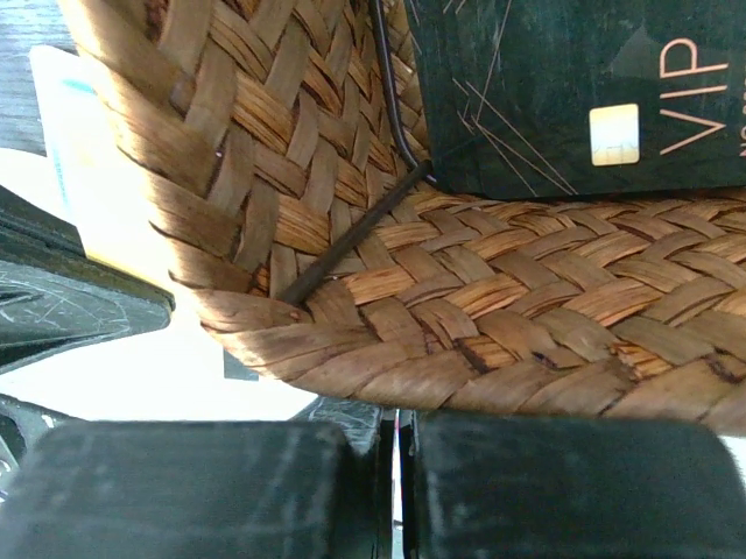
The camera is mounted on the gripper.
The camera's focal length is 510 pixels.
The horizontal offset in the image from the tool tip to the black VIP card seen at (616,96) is 4 cm right.
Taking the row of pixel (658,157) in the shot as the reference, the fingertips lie below it.
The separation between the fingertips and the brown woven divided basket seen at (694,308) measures 10 cm.
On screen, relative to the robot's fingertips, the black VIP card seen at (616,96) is higher.
